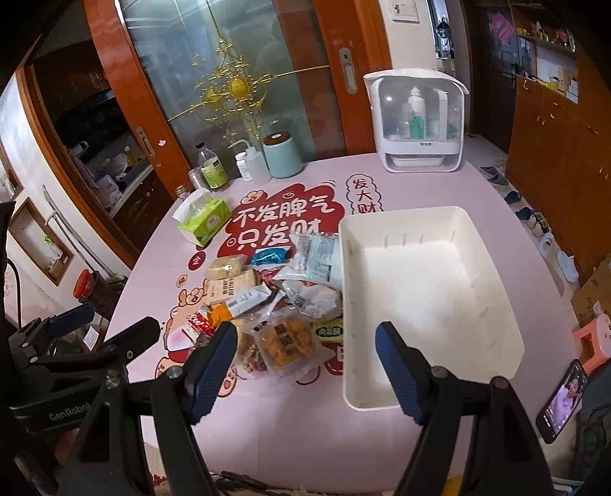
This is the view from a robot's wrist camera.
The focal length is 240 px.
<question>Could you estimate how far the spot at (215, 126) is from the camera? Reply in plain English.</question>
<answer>Estimated at 69.0 cm.</answer>
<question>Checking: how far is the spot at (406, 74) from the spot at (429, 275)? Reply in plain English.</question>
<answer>Approximately 49.1 cm.</answer>
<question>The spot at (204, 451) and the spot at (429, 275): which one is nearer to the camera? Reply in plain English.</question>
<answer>Closer: the spot at (204, 451)</answer>
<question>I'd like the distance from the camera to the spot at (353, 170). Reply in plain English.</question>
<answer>Roughly 66.5 cm.</answer>
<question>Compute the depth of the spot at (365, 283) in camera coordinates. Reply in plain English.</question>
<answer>Depth: 41.0 cm.</answer>
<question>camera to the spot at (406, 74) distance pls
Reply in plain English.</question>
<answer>About 39.8 cm from the camera.</answer>
